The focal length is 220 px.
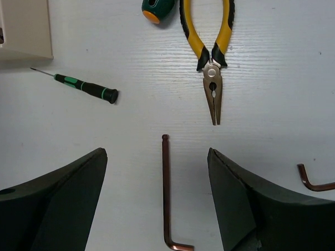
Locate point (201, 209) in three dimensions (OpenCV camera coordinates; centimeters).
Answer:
(4.4, 11.0, 28.0)

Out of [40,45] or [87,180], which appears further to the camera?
[40,45]

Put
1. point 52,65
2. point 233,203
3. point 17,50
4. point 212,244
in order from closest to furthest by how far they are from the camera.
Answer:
point 233,203 → point 17,50 → point 212,244 → point 52,65

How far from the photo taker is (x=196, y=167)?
27.5 centimetres

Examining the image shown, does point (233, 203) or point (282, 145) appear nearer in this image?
point (233, 203)

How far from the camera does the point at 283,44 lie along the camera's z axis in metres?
0.236

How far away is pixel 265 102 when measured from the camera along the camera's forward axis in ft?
0.810

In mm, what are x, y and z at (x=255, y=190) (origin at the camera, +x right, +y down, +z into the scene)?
(32, 24, 79)

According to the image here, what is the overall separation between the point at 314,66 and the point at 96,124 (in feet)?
0.896

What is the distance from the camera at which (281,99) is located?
24.2cm

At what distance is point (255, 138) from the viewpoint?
0.831 ft

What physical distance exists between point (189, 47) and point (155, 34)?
1.85 inches

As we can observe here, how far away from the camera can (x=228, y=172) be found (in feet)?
0.332

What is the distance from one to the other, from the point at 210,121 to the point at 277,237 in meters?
0.208

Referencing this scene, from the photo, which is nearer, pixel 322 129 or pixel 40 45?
pixel 322 129

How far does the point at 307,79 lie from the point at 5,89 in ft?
1.386

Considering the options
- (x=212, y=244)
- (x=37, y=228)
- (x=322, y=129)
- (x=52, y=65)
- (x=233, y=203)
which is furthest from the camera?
(x=52, y=65)

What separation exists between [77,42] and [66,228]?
27.5 centimetres

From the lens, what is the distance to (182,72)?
0.267 metres

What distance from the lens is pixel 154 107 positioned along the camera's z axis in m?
0.281

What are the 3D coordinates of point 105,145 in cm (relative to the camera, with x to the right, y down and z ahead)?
(-8.7, 2.8, 30.5)

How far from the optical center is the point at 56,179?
8.8 centimetres

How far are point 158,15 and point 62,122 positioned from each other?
20.2 cm
